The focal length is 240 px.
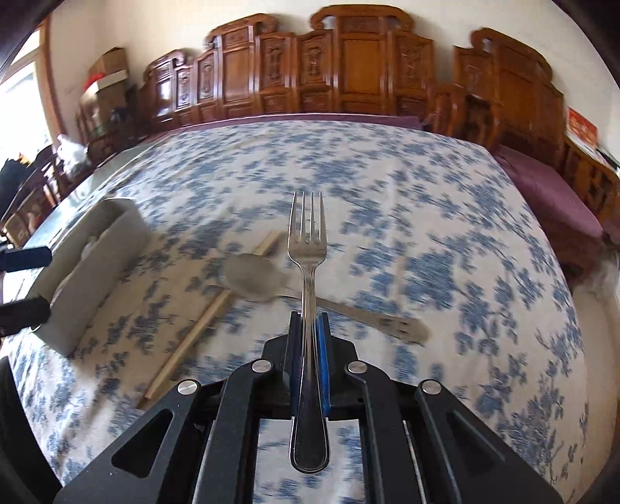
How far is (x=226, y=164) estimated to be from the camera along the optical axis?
0.379 meters

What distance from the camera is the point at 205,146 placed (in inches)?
18.92

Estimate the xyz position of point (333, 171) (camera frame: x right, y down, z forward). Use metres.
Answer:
(0.035, -0.127, 0.322)

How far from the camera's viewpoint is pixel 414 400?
6.4 centimetres

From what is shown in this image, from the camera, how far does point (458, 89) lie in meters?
0.416

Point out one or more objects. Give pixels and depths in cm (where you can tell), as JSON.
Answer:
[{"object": "wooden chopstick", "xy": [202, 322], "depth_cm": 17.3}, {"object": "metal fork", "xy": [308, 252], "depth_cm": 14.1}, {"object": "metal spoon", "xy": [252, 277], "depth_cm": 19.4}, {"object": "tray", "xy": [90, 271]}]

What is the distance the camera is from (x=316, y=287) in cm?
19.0

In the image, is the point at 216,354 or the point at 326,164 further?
the point at 326,164

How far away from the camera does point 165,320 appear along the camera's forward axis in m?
0.175

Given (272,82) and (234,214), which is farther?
(272,82)

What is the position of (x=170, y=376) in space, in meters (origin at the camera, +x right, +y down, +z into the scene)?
(-0.103, 0.086, 0.142)

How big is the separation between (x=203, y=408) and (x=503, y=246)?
0.970 feet

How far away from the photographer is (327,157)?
357mm

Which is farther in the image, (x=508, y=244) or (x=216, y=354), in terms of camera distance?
(x=508, y=244)

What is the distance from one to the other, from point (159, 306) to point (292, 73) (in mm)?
1280

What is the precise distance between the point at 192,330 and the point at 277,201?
17.6 cm

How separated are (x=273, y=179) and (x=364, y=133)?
0.833ft

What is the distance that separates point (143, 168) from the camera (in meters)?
0.466
